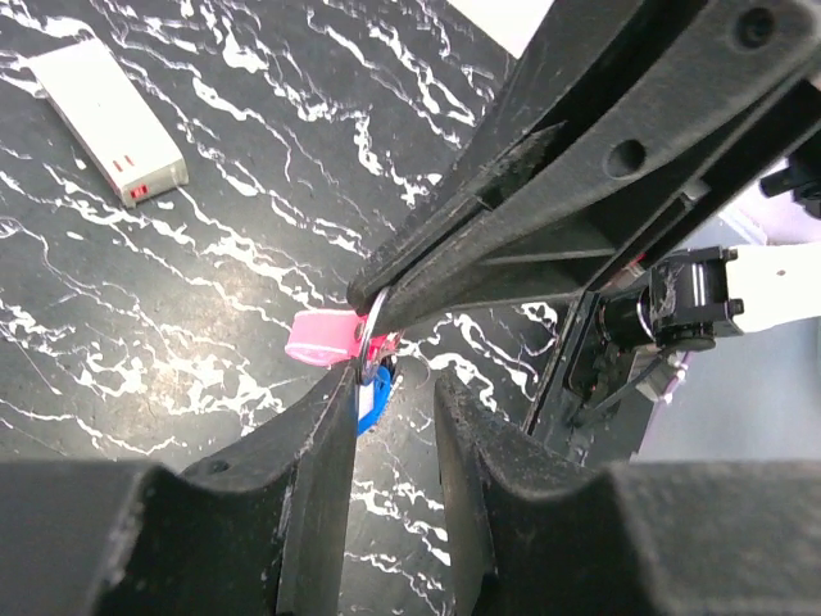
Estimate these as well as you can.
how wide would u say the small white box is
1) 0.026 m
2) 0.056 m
2
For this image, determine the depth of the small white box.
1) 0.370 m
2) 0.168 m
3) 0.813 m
1
